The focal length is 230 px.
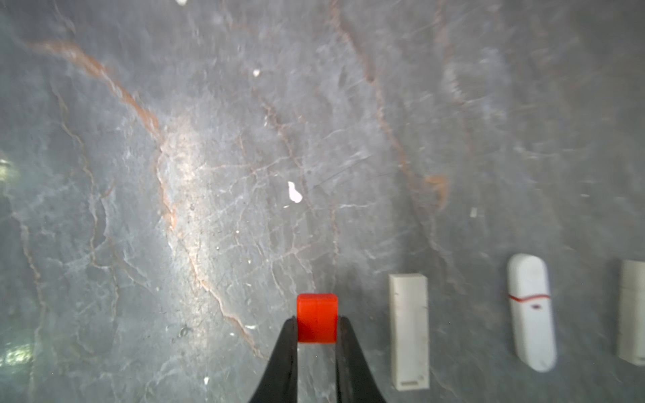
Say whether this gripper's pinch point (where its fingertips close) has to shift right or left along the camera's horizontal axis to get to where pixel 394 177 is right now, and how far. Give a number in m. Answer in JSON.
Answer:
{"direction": "right", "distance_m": 0.044}

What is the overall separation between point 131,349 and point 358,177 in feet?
0.48

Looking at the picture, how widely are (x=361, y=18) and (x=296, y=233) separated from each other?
0.12 metres

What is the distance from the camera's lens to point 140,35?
120mm

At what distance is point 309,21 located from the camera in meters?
0.13

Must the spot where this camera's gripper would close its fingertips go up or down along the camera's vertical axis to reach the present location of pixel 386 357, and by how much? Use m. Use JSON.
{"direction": "down", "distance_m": 0.032}

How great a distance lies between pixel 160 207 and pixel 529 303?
0.21 metres

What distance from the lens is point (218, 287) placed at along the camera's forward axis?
12.1 centimetres

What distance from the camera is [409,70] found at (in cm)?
13.0

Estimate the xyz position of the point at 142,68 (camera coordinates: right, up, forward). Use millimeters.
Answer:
(-92, 66, 120)

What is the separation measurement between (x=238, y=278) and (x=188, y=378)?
55mm

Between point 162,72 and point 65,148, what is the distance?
62 mm

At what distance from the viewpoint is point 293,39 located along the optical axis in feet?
0.41

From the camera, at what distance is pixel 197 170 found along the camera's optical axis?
121 millimetres

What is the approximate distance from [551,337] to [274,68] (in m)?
0.21

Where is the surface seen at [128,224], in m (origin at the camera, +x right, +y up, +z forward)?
(-0.098, -0.012, 0.118)

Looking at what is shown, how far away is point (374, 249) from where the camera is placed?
0.13m

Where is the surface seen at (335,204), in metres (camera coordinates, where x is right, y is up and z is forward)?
(0.011, -0.002, 0.126)

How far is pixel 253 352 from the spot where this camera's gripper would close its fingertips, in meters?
0.05

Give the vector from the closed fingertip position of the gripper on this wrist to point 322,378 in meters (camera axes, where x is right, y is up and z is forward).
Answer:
(0.003, -0.041, 0.029)

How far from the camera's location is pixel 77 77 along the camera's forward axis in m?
0.12

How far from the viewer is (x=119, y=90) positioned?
11.9 centimetres
